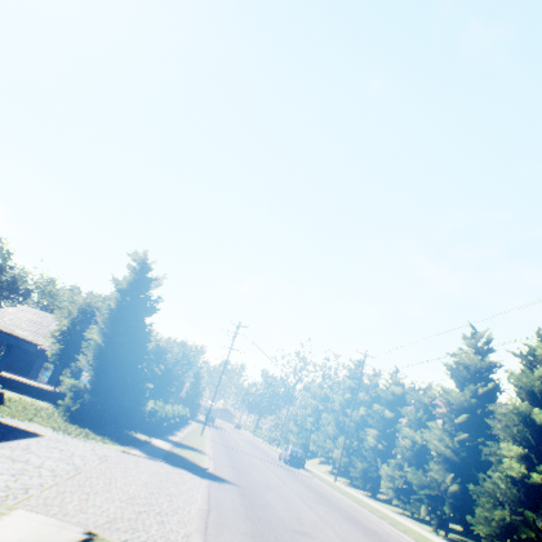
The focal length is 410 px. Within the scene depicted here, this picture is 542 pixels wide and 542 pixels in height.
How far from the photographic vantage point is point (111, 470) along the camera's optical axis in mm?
12061

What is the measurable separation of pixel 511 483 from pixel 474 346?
901 cm

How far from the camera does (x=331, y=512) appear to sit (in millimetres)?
17235

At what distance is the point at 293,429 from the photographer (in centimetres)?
5994

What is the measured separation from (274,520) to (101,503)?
19.6ft

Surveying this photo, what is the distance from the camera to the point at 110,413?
20.4 m

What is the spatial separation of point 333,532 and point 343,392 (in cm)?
3335

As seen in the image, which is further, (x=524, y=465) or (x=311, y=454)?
(x=311, y=454)

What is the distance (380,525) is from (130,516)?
14374mm

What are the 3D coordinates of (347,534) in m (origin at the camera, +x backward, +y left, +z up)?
(-13.58, -2.66, -9.17)

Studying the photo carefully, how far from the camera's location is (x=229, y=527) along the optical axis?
32.2 feet

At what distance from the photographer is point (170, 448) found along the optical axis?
21373 mm

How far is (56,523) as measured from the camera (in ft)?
21.4

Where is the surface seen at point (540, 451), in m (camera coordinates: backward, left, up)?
(-18.05, -12.25, -8.27)

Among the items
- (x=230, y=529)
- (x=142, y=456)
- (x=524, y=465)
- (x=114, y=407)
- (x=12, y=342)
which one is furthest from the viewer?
(x=114, y=407)

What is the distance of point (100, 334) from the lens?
22731mm

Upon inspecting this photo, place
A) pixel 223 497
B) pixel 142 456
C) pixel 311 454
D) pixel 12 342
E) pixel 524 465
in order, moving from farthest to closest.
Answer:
pixel 311 454 > pixel 524 465 > pixel 142 456 > pixel 12 342 > pixel 223 497

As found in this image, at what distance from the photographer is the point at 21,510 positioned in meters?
6.65

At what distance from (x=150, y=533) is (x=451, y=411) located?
72.1 feet

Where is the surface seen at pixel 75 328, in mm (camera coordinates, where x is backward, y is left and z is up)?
(-28205, 13347, -4098)

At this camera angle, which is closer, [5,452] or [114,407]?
[5,452]

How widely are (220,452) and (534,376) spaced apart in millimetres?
20848

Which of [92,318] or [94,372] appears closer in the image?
[94,372]
